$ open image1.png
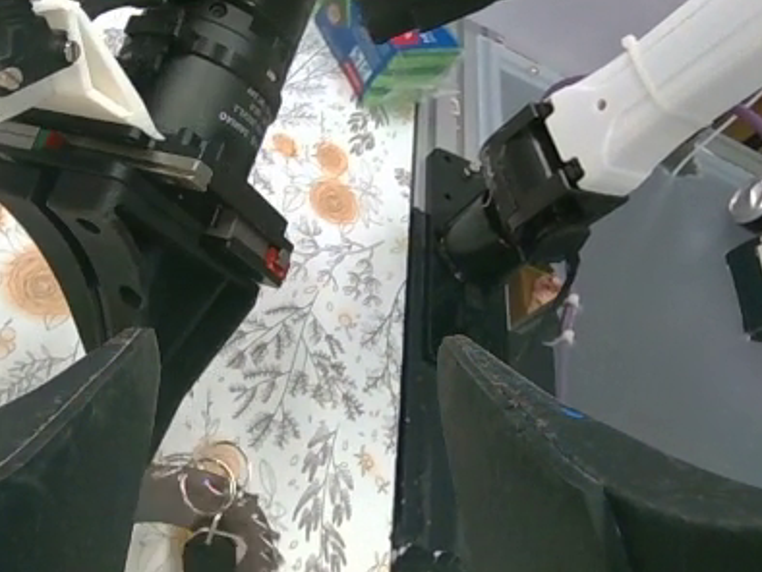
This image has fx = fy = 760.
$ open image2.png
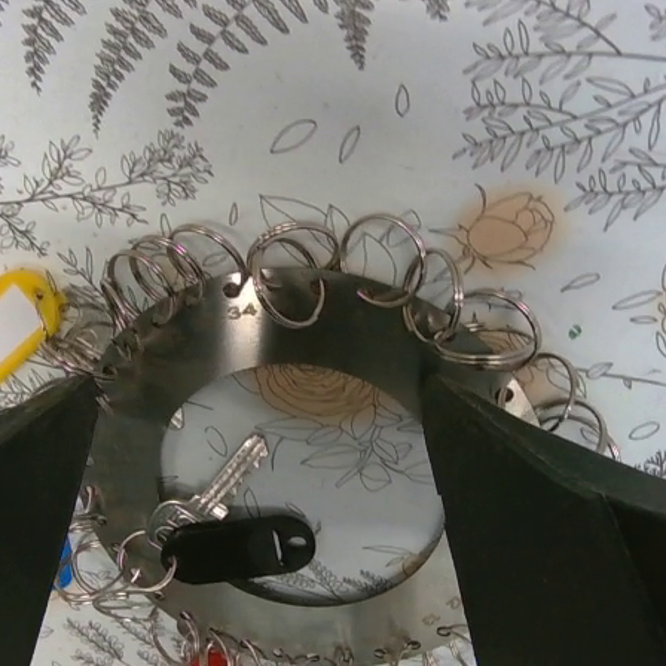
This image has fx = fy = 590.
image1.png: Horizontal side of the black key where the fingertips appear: right
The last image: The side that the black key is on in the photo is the left.
